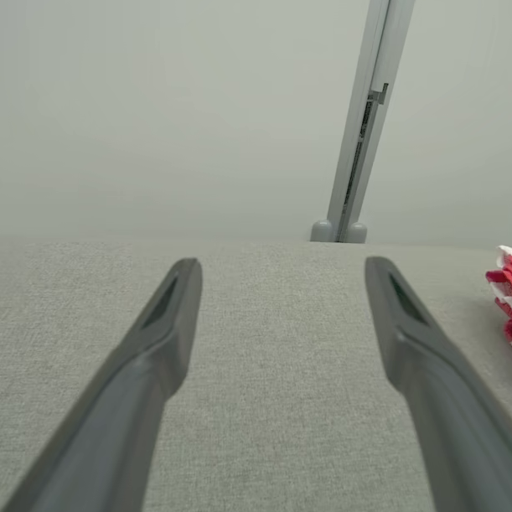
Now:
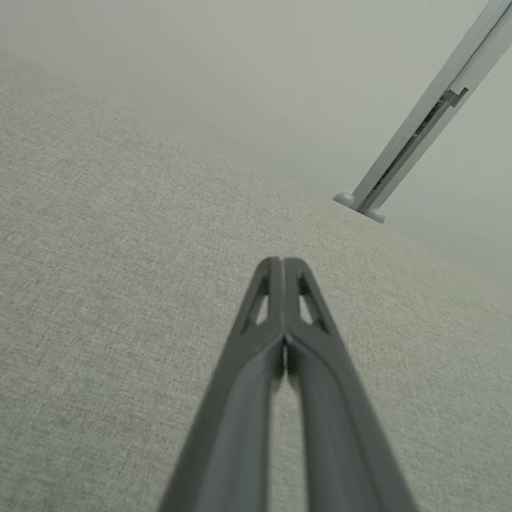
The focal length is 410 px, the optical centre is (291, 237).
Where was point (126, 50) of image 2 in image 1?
[66, 178]
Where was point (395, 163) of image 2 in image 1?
[354, 174]
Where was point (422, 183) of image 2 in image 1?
[387, 181]
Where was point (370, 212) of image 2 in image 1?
[350, 229]
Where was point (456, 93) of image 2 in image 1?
[379, 91]
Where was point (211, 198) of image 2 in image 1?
hidden
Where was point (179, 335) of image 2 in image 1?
[169, 466]
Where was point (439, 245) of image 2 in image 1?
[430, 230]
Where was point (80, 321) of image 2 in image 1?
hidden
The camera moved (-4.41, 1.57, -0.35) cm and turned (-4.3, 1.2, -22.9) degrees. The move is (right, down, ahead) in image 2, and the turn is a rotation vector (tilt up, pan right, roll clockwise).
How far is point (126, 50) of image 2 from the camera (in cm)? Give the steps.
Match in image 1: (66, 178)
Lens distortion: small
Without the rotation = (66, 178) rotated by (4.3, -1.2, 22.9) degrees = (98, 58)
Parallax in x = 98 - 126 = -28 px
Pixels from centre = 98 - 291 = -193 px
Depth = (focal length · move right - pixels from centre · move ahead) / parallax = (410 · (-4.41) - (-193) · (-0.35)) / (-28) = (-1808.1 - 67.55) / (-28) = -1875.65 / (-28) = 67.0 cm
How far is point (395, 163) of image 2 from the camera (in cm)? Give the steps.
Match in image 1: (354, 174)
Lens distortion: small
Without the rotation = (354, 174) rotated by (4.3, -1.2, 22.9) degrees = (372, 171)
Parallax in x = 372 - 395 = -23 px
Pixels from centre = 372 - 291 = 81 px
Depth = (focal length · move right - pixels from centre · move ahead) / parallax = (410 · (-4.41) - 81 · (-0.35)) / (-23) = (-1808.1 - (-28.35)) / (-23) = -1779.75 / (-23) = 77.4 cm
